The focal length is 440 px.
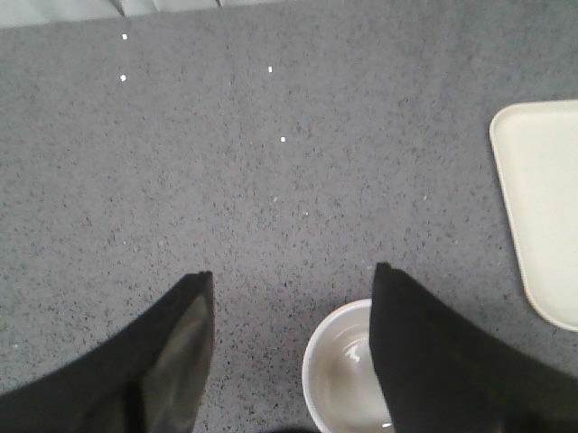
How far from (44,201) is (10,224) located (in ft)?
0.135

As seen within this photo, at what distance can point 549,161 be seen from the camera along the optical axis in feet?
1.353

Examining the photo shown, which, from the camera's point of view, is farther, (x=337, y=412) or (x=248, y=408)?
(x=248, y=408)

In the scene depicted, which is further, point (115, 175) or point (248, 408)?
point (115, 175)

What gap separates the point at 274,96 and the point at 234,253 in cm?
19.3

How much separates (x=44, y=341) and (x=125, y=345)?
396 mm

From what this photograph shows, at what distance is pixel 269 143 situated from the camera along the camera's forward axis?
0.475m

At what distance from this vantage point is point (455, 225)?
0.399 meters

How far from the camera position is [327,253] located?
1.333 feet

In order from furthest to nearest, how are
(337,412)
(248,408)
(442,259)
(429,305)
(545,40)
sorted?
(545,40), (442,259), (248,408), (337,412), (429,305)

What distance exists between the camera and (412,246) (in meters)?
0.397

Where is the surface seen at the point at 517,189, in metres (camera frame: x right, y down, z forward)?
(0.206, -0.006, 0.405)

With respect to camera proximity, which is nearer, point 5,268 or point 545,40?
point 5,268

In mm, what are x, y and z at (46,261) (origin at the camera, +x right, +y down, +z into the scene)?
(-244, 65, 449)

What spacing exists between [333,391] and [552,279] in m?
0.199

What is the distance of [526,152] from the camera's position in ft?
1.381

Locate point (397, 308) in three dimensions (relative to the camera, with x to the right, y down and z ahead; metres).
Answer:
(0.025, 0.026, 0.101)

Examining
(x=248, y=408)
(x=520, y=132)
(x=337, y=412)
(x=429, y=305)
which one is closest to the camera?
(x=429, y=305)

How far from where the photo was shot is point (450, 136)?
44.5 cm

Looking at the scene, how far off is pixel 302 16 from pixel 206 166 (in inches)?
9.38

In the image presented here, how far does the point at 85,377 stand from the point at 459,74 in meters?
0.490

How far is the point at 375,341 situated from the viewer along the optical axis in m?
0.116

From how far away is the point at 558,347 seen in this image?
34.0cm
